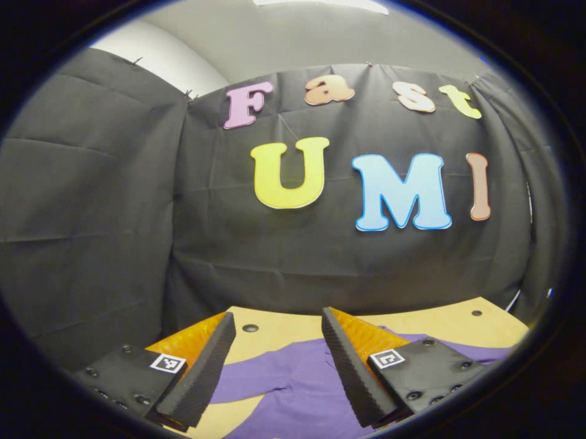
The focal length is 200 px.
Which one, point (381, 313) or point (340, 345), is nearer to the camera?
point (340, 345)

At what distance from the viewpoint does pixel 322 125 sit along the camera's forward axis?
2.818ft

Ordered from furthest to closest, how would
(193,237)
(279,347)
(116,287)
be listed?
1. (193,237)
2. (116,287)
3. (279,347)

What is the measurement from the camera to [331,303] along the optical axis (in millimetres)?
733

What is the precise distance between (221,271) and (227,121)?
1.021 m

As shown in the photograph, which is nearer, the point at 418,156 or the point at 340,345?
the point at 340,345

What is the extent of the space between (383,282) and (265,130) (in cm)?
101.0

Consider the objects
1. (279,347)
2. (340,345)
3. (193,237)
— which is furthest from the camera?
(193,237)

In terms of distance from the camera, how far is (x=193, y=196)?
3.357ft

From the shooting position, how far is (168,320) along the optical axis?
0.872 metres

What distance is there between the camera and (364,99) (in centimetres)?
78.1

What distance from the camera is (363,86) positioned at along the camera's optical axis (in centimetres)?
78.8

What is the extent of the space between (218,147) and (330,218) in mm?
791

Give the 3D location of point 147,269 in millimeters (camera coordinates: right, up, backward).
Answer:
(-790, -310, -818)

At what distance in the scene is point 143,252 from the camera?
81.4cm

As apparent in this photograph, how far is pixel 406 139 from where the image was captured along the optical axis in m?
0.703

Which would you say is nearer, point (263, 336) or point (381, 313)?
point (263, 336)

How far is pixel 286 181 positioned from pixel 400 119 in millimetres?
672

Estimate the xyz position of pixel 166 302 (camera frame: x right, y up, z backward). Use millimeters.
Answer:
(-759, -575, -904)

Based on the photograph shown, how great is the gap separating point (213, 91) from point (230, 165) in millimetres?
879

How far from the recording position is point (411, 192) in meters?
0.676

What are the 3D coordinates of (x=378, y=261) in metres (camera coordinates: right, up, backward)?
(0.339, -0.182, -0.698)

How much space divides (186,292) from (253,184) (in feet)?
2.693
